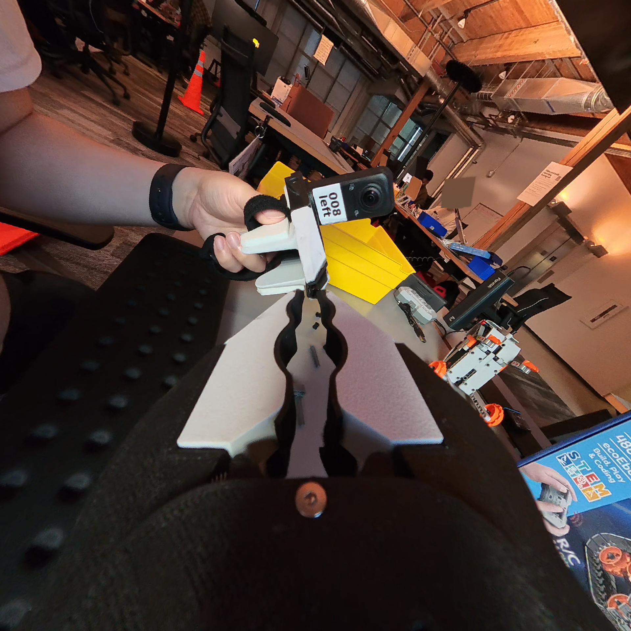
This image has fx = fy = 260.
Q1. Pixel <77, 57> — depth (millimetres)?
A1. 2351 millimetres.

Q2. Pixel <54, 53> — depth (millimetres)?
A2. 2252 millimetres.

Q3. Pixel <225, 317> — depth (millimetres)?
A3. 289 millimetres.

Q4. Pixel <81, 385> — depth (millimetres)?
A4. 156 millimetres.

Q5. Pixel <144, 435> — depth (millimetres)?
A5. 65 millimetres.

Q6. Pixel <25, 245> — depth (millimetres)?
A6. 1018 millimetres.

